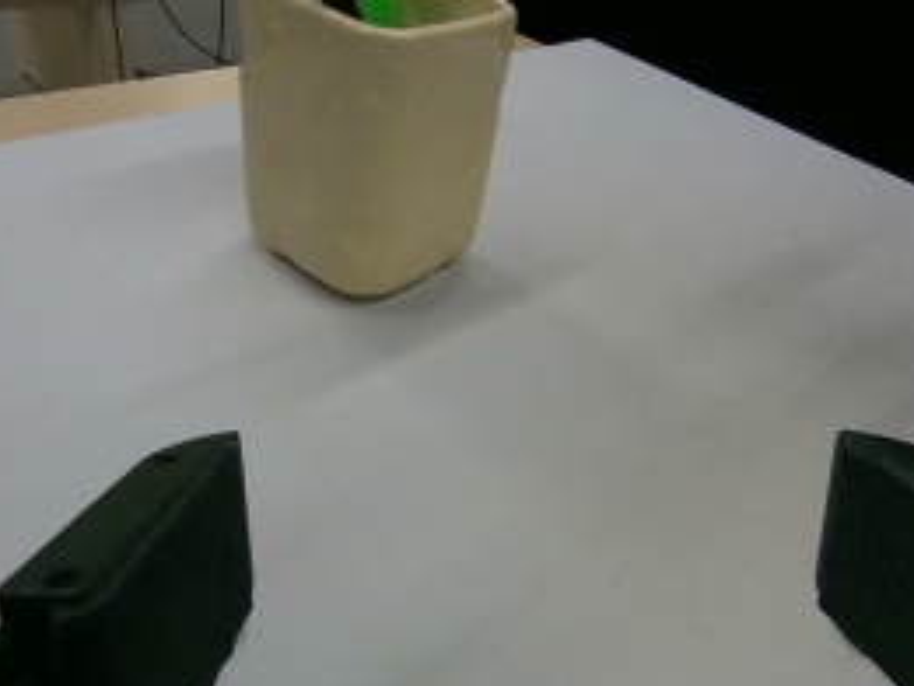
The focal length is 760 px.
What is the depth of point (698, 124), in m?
0.552
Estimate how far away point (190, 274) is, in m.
0.316
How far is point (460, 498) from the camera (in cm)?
25.2
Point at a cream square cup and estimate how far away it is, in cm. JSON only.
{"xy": [369, 99], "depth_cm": 25.7}
